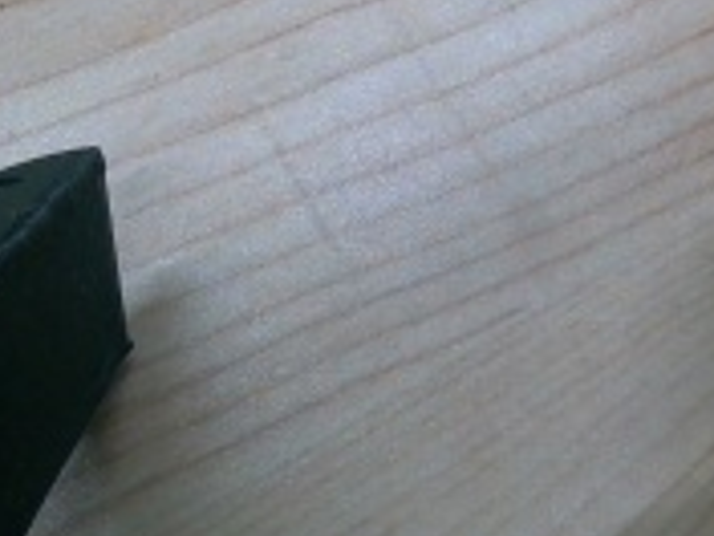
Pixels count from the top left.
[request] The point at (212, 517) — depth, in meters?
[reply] 0.095 m.
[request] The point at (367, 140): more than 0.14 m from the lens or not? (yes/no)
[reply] No.
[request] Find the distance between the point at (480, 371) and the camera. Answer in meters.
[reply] 0.100 m.
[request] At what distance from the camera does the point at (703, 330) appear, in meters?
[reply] 0.100 m.
